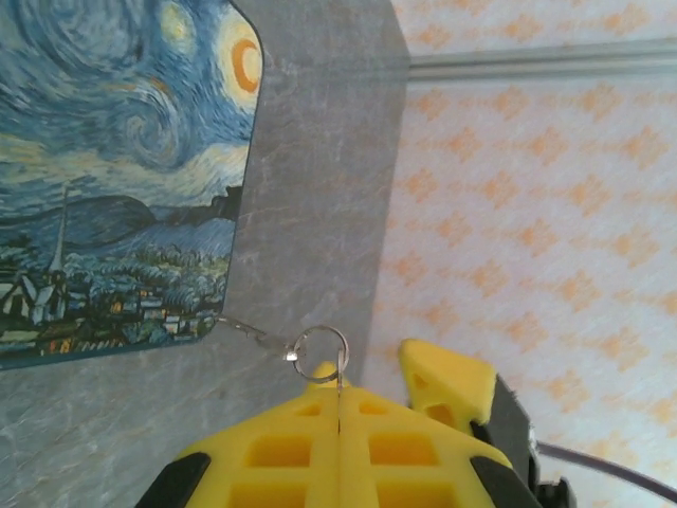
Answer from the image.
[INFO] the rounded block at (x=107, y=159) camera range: 11 cm
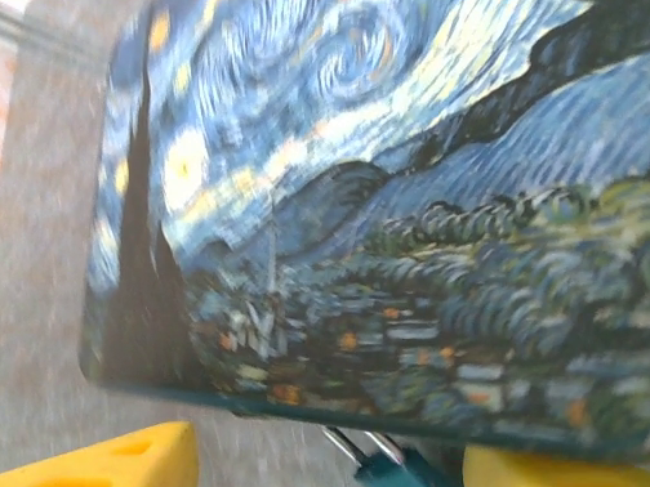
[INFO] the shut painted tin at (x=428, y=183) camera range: 8 cm
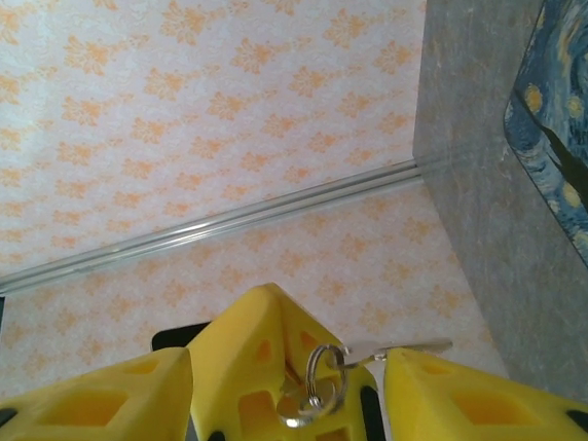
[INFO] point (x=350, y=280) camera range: 75 cm
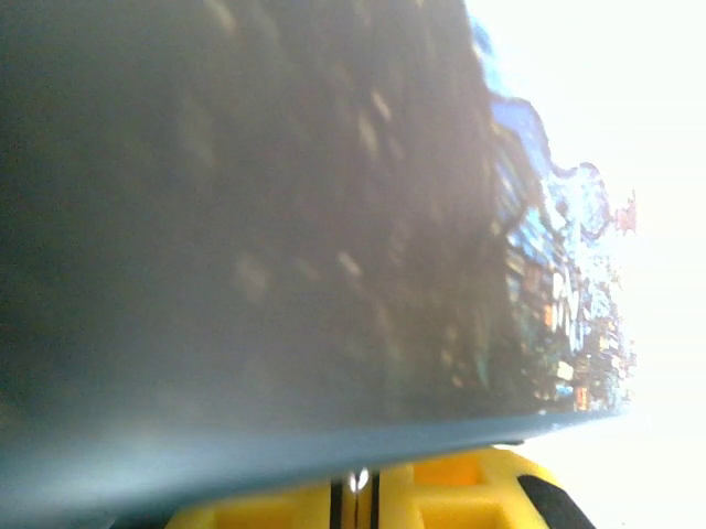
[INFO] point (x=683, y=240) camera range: 51 cm
